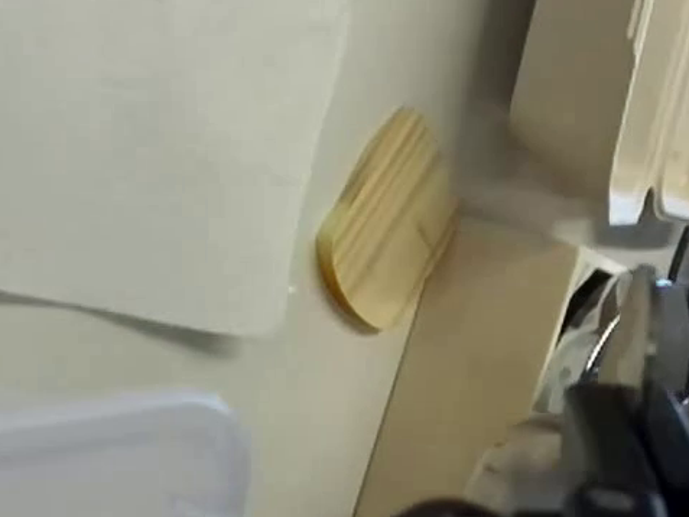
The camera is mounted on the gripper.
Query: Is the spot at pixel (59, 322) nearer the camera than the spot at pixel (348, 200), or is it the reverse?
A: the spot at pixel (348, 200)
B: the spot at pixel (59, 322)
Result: B
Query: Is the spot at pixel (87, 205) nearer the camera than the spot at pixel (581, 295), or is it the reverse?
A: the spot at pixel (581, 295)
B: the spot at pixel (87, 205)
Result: B
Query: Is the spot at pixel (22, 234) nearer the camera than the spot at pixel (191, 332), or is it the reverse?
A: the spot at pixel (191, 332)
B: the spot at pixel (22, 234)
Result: B
